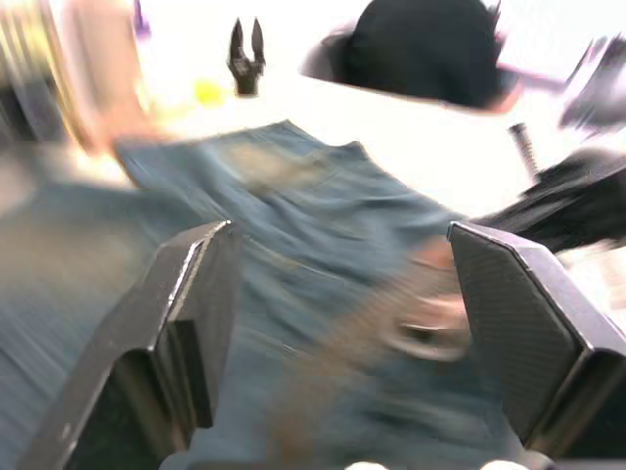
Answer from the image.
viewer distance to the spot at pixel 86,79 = 52.7 centimeters
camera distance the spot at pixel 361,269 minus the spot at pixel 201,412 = 27.2 centimeters
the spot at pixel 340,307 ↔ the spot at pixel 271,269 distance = 6.6 centimeters
